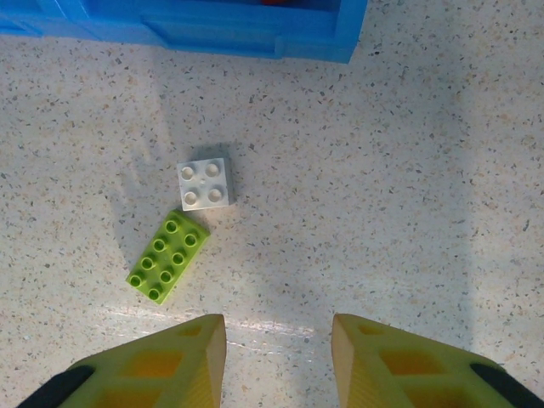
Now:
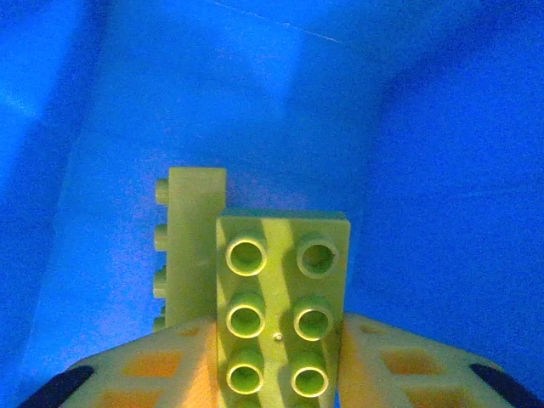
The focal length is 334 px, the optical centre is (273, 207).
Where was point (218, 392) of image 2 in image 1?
moved
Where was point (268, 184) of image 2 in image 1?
out of view
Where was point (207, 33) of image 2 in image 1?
out of view
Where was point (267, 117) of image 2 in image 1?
out of view
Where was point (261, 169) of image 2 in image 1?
out of view
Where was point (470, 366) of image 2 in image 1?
on the gripper
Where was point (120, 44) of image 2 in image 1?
out of view
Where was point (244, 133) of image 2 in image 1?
out of view
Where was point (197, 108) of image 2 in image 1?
out of view
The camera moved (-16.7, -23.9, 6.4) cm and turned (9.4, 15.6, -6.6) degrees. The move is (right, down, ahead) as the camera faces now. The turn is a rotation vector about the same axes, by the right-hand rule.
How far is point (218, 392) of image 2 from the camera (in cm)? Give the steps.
In image 1: it moved, so can't triangulate
Depth by eye: about 8.1 cm
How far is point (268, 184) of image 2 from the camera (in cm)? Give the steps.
In image 1: out of view, so can't triangulate
Depth by eye: about 14.7 cm
